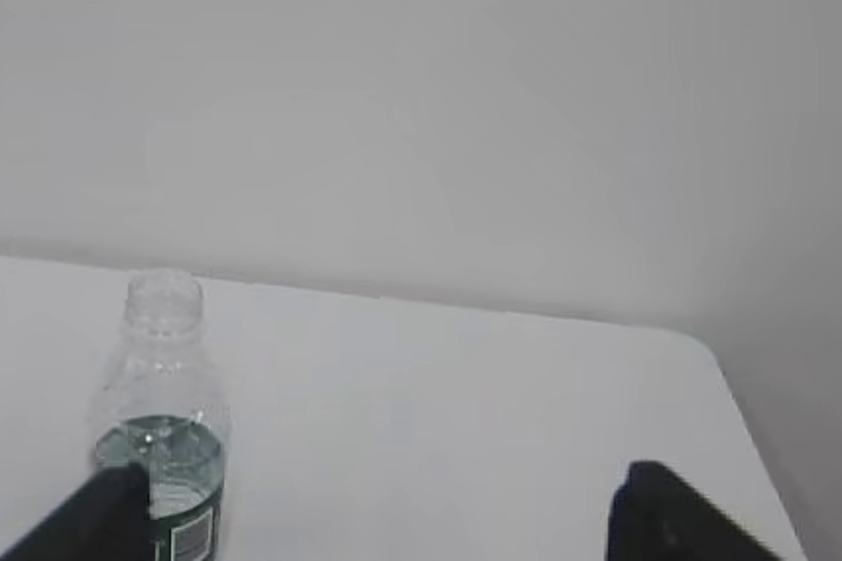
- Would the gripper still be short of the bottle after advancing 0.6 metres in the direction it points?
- No
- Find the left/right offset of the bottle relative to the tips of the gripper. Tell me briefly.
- 0.083 metres to the left, approximately.
